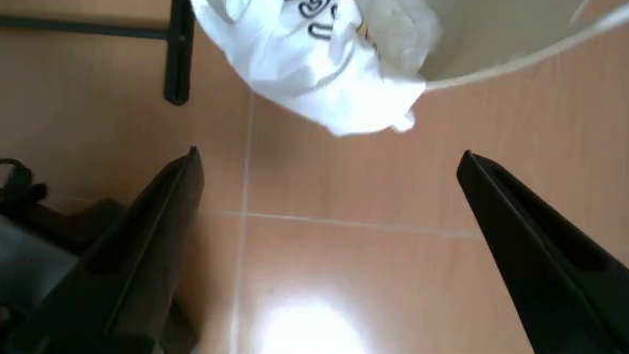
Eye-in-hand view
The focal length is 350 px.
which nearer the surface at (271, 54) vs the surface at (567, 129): the surface at (271, 54)
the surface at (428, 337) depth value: 0.68 m
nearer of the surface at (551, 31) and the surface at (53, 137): the surface at (551, 31)
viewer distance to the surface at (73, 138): 0.67 m
